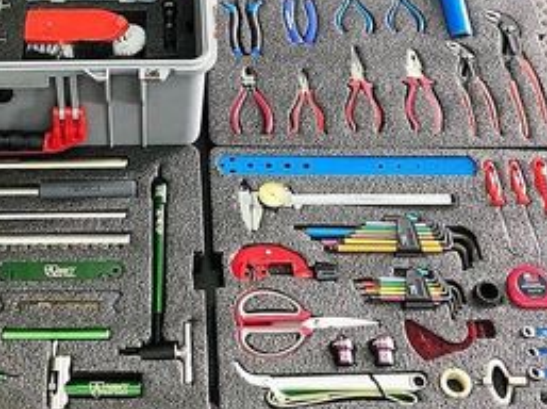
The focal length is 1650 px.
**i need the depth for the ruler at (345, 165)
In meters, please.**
About 2.072 meters.

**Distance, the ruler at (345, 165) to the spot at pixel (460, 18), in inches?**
It's about 12.3 inches.

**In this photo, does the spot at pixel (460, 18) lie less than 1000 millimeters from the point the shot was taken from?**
No

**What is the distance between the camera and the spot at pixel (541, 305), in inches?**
The spot at pixel (541, 305) sits about 76.2 inches away.

